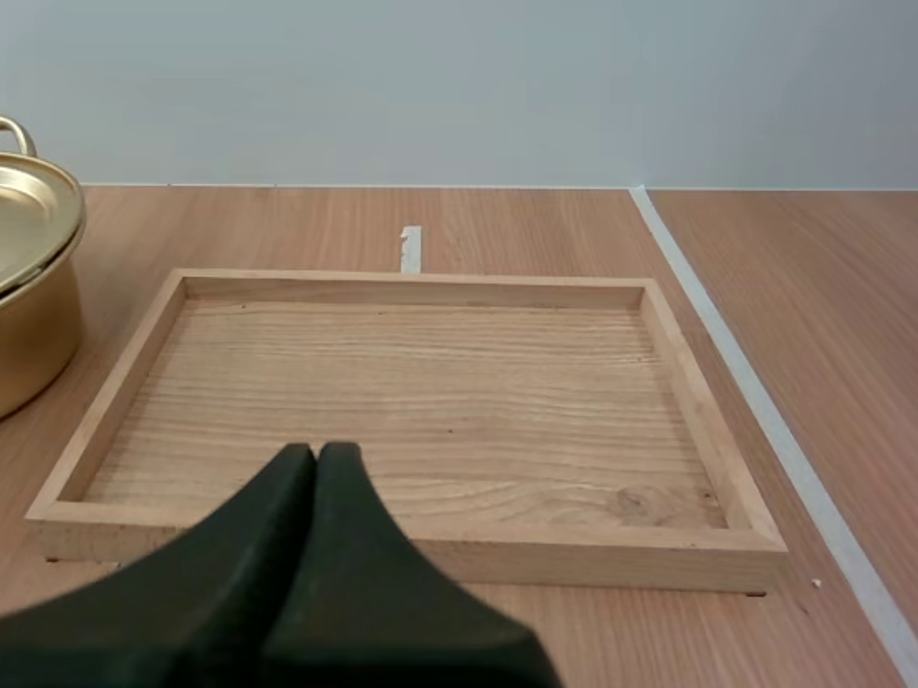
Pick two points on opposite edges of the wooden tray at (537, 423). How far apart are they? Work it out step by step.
True size ≈ 26.1 cm
Edge pixels: (87, 413), (731, 437)
Size in the image = √((731 - 87)² + (437 - 413)²) = 644 px
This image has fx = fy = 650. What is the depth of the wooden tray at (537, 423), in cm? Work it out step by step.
Depth = focal length × true size / size in the image = 650 × 26.1 / 644 = 26.3 cm
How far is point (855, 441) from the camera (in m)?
0.277
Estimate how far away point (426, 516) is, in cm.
24.2
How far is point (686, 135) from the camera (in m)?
0.448
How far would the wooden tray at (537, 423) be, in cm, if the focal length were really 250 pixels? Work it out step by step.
Depth = focal length × true size / size in the image = 250 × 26.1 / 644 = 10.1 cm
